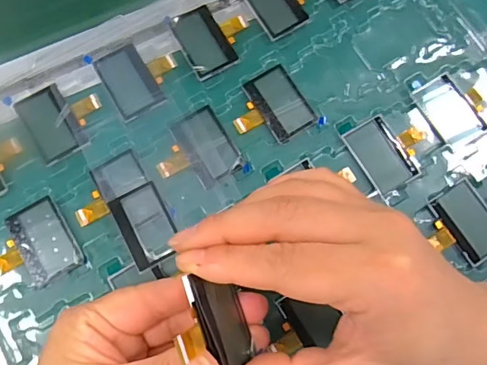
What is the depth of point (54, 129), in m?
0.29
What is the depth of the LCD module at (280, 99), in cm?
29.5
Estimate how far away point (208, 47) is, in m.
0.30
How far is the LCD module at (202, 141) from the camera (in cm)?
28.5
